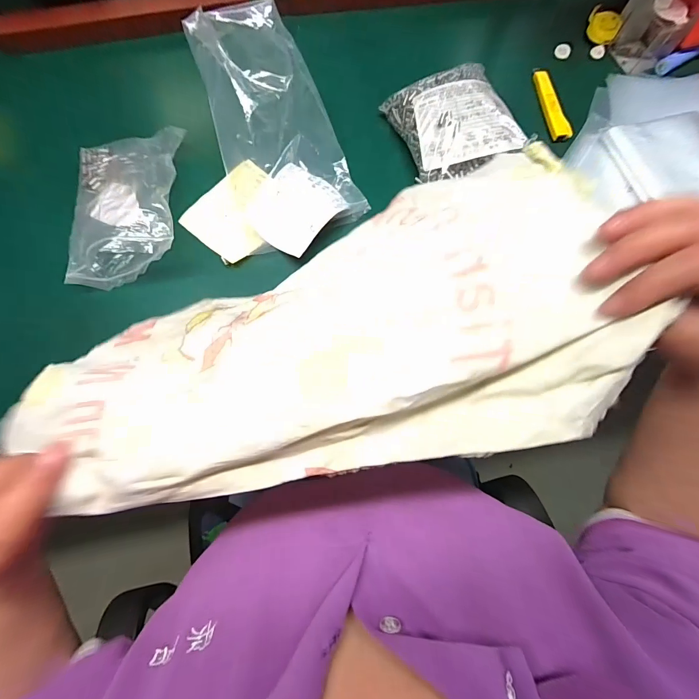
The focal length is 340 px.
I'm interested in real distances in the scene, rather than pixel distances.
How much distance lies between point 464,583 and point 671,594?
0.409ft

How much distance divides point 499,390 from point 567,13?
634 mm

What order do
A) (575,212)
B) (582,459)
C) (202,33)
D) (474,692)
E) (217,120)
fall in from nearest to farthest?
(474,692), (575,212), (202,33), (217,120), (582,459)

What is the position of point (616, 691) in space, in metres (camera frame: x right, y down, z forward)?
(0.128, 0.164, 0.160)

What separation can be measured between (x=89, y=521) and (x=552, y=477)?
2.357 feet

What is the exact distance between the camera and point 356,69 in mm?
474

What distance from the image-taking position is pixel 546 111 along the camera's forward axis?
441 millimetres

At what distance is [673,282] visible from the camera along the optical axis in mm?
173

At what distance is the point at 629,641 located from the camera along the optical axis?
17.6cm

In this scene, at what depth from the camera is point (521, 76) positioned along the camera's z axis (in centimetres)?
46.3

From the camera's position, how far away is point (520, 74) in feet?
1.522

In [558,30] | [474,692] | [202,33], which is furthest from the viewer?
[558,30]

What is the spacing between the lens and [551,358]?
0.194 meters

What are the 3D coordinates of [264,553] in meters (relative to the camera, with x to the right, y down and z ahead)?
(-0.063, 0.153, 0.250)

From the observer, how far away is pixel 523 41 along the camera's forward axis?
0.482 meters

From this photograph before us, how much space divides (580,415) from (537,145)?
260 millimetres

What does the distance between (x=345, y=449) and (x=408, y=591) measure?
0.370ft

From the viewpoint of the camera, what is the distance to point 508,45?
477 millimetres

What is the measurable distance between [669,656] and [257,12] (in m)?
0.546

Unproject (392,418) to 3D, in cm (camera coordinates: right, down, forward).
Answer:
(2.5, 4.0, 19.4)

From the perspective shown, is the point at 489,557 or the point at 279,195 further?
the point at 279,195

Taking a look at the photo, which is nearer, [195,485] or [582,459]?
[195,485]

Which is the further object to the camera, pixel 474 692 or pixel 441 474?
pixel 441 474
